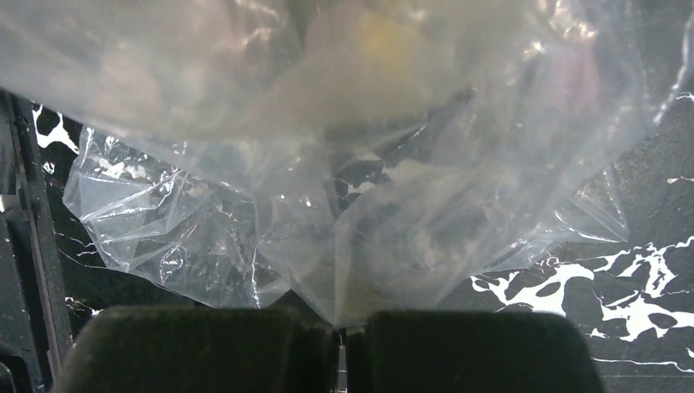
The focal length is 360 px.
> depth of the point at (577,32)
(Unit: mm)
104 millimeters
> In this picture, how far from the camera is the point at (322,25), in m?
0.118 meters
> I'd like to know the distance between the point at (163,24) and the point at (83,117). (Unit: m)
0.061 meters
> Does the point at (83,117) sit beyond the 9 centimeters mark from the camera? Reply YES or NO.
YES
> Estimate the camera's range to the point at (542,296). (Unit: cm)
14.3 centimeters
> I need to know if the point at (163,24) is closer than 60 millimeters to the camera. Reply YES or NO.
NO
